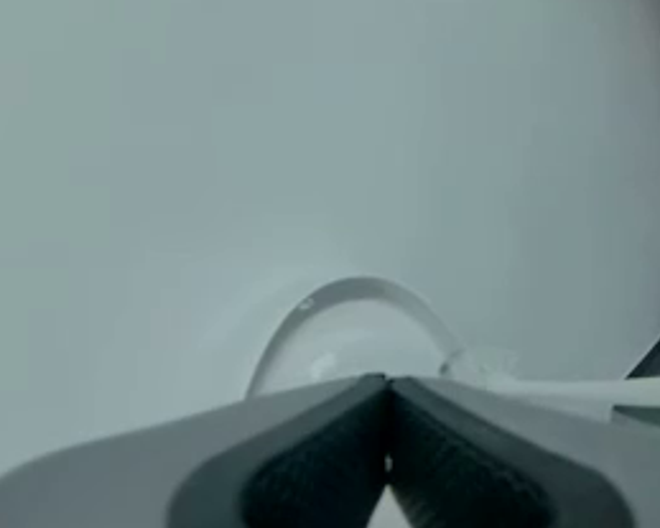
Operator: Please estimate how far the surface at (284, 381) lies from the surface at (449, 65).
1) 552 mm 2) 283 mm
Robot: 1
Operator: Estimate the distance that separates the surface at (235, 98) and the surface at (319, 39).
1) 266 mm 2) 147 mm 3) 481 mm
Robot: 2
Operator: How far is the surface at (449, 65) from me, looking through this camera?
1) 1171 mm 2) 577 mm
Robot: 2
Operator: In this picture, how far from the camera is the surface at (284, 381)?
1) 217 mm 2) 441 mm 3) 152 mm 4) 309 mm
Robot: 2
Operator: What is the depth value of the surface at (251, 105)?
1) 439 mm 2) 3356 mm 3) 1704 mm 4) 865 mm
Robot: 1
